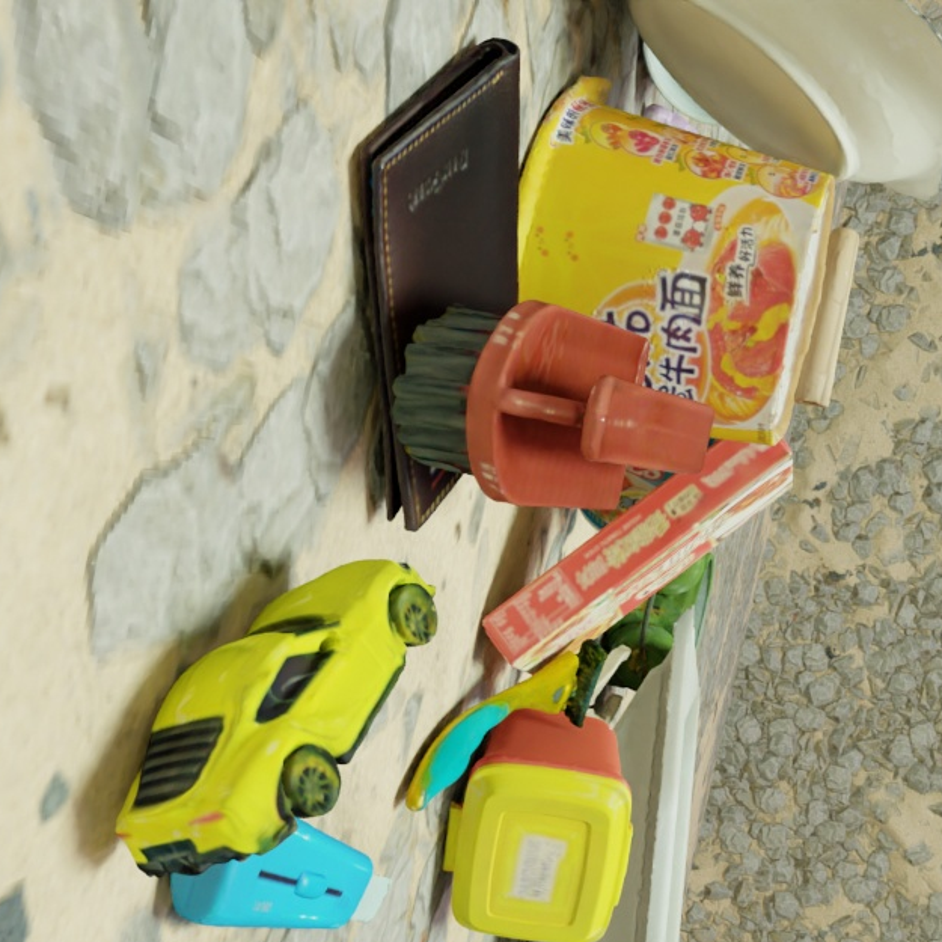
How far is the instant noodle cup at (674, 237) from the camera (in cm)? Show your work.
Opposite edges: (518, 184), (816, 311)
Physical size across the line of sight: about 13.0 cm
Apparent size = sqrt((816 - 518)^2 + (311 - 184)^2) = 324 px
Focal length: about 1380 px
Distance = focal length * physical size / apparent size = 1380 * 13.0 / 324 = 55.4 cm
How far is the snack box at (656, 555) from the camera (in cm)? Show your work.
Opposite edges: (501, 656), (786, 442)
Physical size across the line of sight: about 16.1 cm
Apparent size = sqrt((786 - 501)^2 + (656 - 442)^2) = 356 px
Distance = focal length * physical size / apparent size = 1380 * 16.1 / 356 = 62.4 cm
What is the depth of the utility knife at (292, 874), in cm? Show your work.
Opposite edges: (170, 879), (388, 880)
Physical size across the line of sight: about 6.7 cm
Apparent size = sqrt((388 - 170)^2 + (880 - 879)^2) = 218 px
Distance = focal length * physical size / apparent size = 1380 * 6.7 / 218 = 42.4 cm
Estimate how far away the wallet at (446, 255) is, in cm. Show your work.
Opposite edges: (437, 71), (434, 511)
Physical size across the line of sight: about 13.4 cm
Apparent size = sqrt((437 - 434)^2 + (511 - 71)^2) = 440 px
Distance = focal length * physical size / apparent size = 1380 * 13.4 / 440 = 42.0 cm
